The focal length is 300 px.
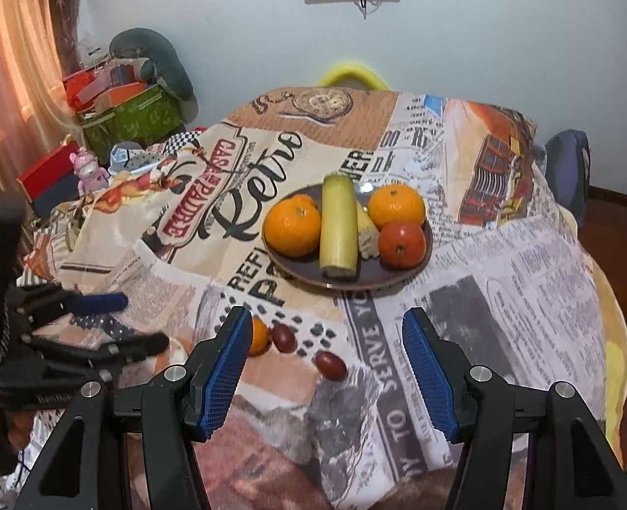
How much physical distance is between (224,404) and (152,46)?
1.720 metres

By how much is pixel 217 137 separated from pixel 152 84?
4.024ft

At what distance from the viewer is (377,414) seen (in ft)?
0.700

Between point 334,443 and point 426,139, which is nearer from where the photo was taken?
point 334,443

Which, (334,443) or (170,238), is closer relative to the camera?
(334,443)

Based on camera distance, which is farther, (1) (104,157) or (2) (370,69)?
(1) (104,157)

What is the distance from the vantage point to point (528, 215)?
13.66 inches

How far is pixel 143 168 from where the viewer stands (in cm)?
68.2

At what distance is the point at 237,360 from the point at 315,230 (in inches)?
8.72

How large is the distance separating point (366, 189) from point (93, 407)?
0.391m

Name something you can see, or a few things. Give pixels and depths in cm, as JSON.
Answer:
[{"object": "tomato", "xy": [402, 245], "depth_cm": 28.1}, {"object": "long yellow-green fruit", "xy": [338, 225], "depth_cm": 29.6}, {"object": "pale stub", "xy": [366, 234], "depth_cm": 31.2}]

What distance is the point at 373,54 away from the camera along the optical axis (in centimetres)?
110.1

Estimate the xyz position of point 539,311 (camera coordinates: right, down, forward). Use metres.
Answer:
(0.232, 0.062, 0.248)

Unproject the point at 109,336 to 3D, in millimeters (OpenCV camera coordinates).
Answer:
(-222, 91, 269)

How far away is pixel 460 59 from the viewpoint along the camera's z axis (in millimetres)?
995

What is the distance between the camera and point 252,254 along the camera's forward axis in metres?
0.348

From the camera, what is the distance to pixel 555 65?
0.817 metres

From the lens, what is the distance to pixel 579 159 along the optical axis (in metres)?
0.894
